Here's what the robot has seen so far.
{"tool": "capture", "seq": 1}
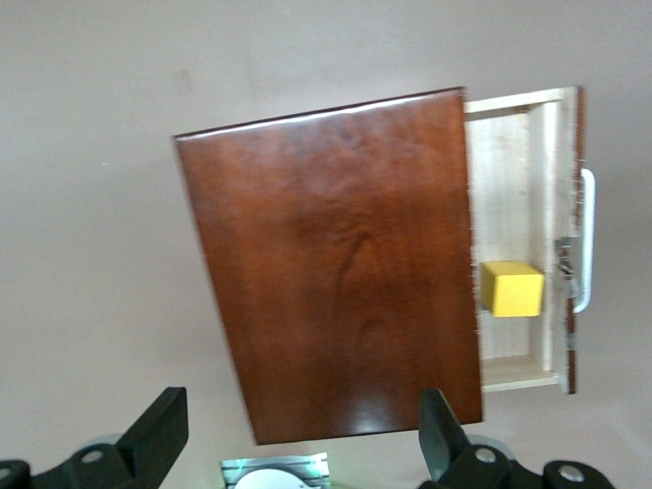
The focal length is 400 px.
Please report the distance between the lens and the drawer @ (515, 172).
The camera is 435 millimeters from the drawer @ (515, 172).
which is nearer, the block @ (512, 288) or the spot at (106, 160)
It's the block @ (512, 288).
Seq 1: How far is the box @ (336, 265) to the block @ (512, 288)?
Looks like 196 millimeters.
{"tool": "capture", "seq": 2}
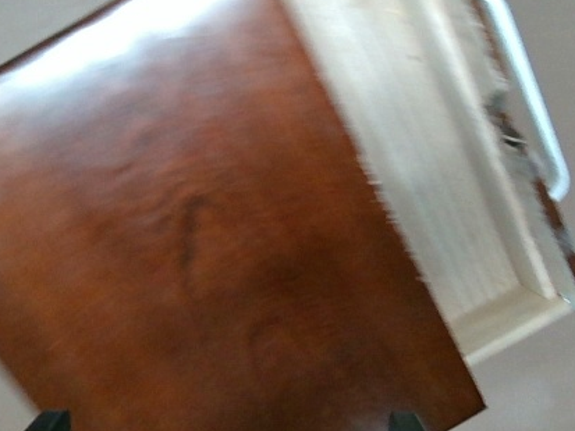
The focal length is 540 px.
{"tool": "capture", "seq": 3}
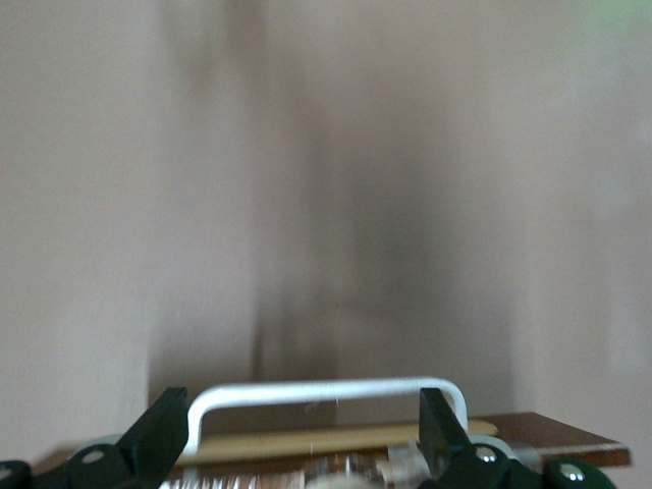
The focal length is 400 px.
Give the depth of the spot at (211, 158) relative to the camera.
Close to 382 millimeters.
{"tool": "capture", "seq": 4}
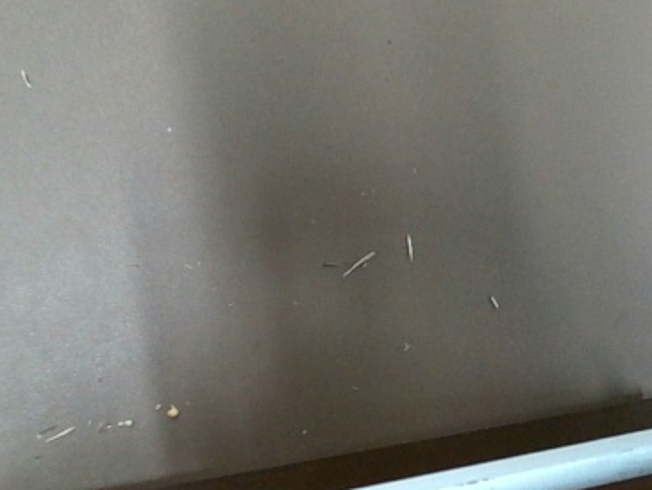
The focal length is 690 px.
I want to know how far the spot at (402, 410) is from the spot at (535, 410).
approx 65 millimeters
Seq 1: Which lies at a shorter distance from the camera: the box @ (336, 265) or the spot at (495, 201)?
The closer one is the box @ (336, 265).
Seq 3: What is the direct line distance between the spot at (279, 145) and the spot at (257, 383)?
Around 231 millimeters, point to point.
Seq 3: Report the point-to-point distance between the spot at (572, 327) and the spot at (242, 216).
It comes to 374 millimeters.
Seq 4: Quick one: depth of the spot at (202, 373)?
It's roughly 289 millimeters from the lens.
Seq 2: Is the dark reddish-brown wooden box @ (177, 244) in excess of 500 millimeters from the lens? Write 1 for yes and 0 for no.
0
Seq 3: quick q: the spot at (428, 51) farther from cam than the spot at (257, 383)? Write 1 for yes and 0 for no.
1
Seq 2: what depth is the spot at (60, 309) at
It's roughly 319 millimeters from the lens.
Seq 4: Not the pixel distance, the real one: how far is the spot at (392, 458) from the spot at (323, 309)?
~69 millimeters
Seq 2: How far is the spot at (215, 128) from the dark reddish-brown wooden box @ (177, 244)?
roughly 72 millimeters
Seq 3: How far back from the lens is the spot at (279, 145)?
Its depth is about 396 millimeters.
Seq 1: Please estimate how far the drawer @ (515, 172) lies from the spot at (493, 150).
About 35 millimeters apart.
